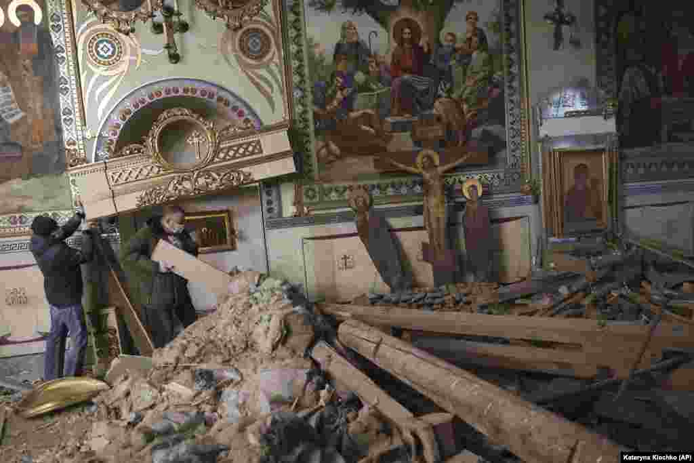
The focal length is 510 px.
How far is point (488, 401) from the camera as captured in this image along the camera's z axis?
2781 mm

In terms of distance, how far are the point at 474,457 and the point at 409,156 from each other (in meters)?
5.04

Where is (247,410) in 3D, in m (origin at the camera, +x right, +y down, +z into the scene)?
(-0.72, 1.29, 3.68)

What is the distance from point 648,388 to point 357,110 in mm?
5065

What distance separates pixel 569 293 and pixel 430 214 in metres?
2.08

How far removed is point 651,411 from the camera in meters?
3.38

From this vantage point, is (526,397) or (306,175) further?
(306,175)

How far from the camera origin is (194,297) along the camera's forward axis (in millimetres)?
7289

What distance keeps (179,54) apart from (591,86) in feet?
19.2

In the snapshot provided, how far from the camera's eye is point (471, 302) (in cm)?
681

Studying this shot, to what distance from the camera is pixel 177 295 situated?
6172mm

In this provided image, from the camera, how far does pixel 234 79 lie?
697 cm

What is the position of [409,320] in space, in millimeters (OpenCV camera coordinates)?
(600, 850, 4887)

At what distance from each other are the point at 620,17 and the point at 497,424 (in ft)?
23.4

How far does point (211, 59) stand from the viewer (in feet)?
22.6

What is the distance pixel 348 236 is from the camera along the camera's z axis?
7.39m

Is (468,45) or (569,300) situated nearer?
(569,300)

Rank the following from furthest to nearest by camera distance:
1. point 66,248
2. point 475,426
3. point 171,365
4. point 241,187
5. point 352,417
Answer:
point 241,187
point 66,248
point 171,365
point 352,417
point 475,426

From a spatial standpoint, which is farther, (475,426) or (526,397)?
(526,397)

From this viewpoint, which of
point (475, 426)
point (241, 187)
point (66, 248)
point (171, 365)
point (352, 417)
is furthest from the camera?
point (241, 187)

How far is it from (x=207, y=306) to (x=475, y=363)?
13.9 ft

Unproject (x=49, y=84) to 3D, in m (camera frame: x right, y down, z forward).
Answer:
(-3.84, -1.90, 6.59)

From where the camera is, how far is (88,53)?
662 cm
